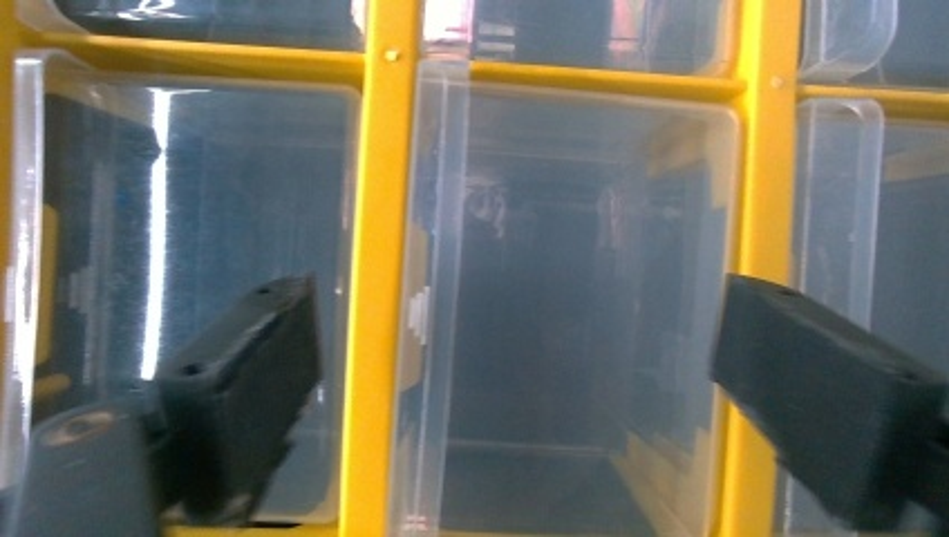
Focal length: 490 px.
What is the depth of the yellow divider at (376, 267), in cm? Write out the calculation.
Physical size ≈ 1.2 cm
Endpoints: (352, 266), (402, 269)
Size in pixels = √((402 − 352)² + (269 − 266)²) = 50 px
Depth = focal length × physical size ÷ size in pixels = 490 × 1.2 ÷ 50 = 11.8 cm
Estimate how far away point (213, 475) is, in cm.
6.5
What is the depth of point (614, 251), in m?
0.139
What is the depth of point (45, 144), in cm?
11.7
